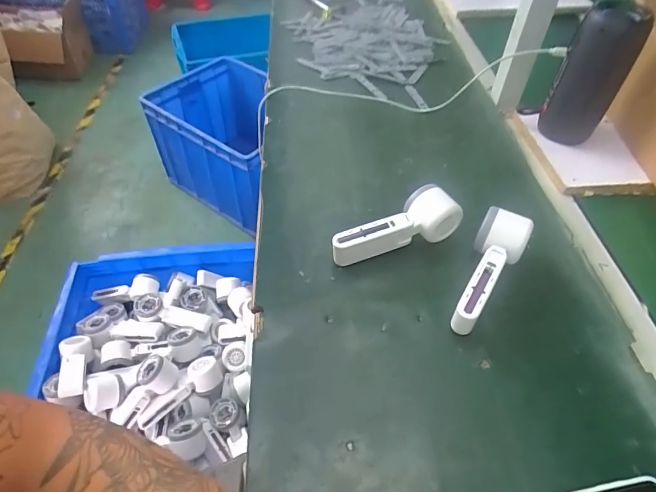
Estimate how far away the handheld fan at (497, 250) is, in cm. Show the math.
Endpoints: (513, 212), (463, 335)
True span ≈ 15.0 cm
Apparent span = sqrt((513 - 463)^2 + (335 - 212)^2) = 133 px
Focal length ≈ 420 px
Depth = focal length * true span / apparent span = 420 * 15.0 / 133 = 47.4 cm
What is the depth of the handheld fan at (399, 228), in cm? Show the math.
Endpoints: (335, 264), (454, 199)
True span ≈ 16.6 cm
Apparent span = sqrt((454 - 335)^2 + (264 - 199)^2) = 136 px
Depth = focal length * true span / apparent span = 420 * 16.6 / 136 = 51.3 cm
